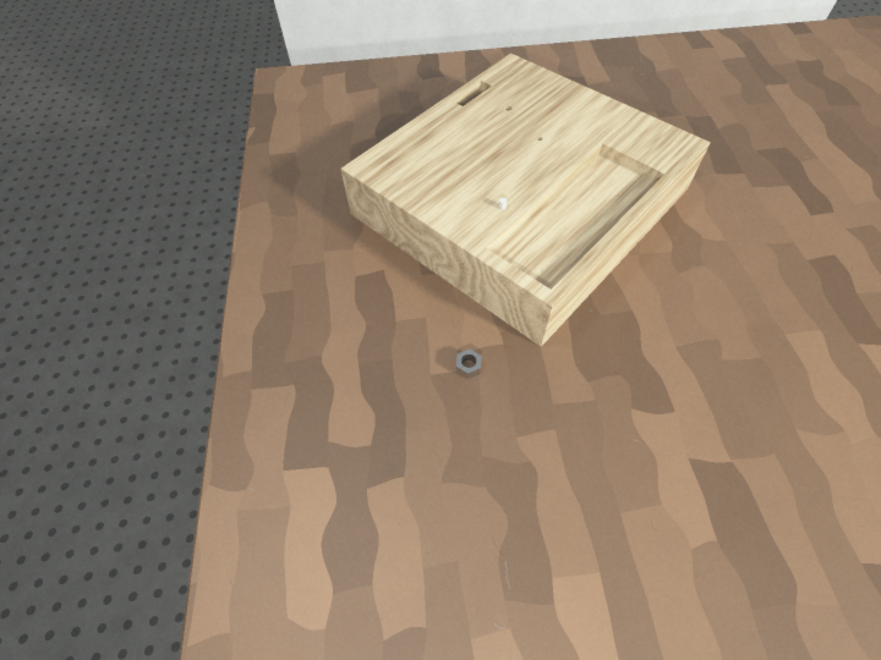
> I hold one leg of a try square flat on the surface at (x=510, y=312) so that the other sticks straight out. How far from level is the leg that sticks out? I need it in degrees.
0
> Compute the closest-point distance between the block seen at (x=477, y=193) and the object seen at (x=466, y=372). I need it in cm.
4
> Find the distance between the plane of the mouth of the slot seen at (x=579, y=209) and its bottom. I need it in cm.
1
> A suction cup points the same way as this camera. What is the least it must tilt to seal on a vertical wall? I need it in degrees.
57
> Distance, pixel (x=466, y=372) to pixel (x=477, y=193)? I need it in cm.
13
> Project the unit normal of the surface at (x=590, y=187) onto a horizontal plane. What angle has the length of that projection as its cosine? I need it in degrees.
90
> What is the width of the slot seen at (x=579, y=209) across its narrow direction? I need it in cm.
5
